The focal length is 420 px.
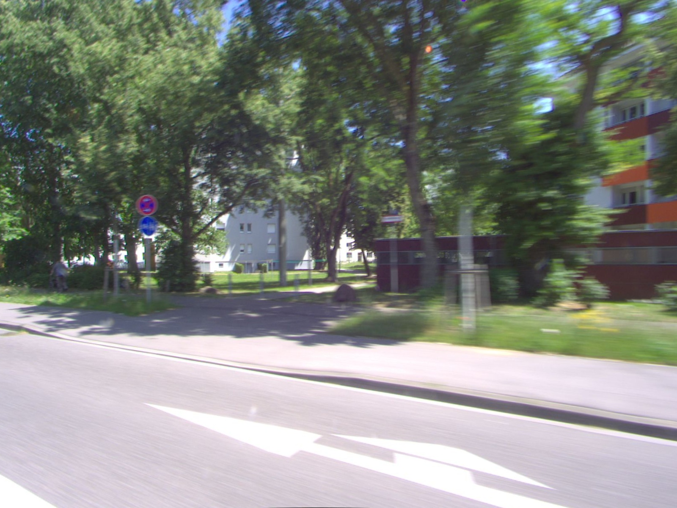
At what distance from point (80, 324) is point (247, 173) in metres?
9.95

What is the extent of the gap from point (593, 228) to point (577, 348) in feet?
21.2

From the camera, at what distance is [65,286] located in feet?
63.8

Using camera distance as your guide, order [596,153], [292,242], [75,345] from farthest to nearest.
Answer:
[292,242]
[596,153]
[75,345]

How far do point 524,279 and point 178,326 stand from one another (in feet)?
32.9

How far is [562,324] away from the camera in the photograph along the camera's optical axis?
707cm

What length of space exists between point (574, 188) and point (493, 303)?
12.3ft

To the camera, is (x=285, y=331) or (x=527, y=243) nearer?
(x=285, y=331)

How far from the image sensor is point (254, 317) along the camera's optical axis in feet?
35.3

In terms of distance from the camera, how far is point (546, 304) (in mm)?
11378

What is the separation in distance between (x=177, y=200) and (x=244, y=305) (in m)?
9.35

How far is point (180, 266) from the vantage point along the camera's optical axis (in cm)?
1874

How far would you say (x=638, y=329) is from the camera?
21.9 ft

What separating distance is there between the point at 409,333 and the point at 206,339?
3962 millimetres

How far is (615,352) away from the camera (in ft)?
20.6

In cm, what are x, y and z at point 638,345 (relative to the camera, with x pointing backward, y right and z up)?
(-627, 434, -128)

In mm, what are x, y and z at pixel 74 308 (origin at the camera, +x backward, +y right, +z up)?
(-12909, -8524, -1680)

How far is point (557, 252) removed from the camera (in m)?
12.1

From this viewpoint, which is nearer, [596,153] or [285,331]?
[285,331]

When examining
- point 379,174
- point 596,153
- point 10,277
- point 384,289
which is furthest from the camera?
point 10,277

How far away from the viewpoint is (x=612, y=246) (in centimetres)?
1404

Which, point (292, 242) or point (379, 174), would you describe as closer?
point (379, 174)

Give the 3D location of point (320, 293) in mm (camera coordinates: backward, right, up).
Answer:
(-17905, -803, -1642)
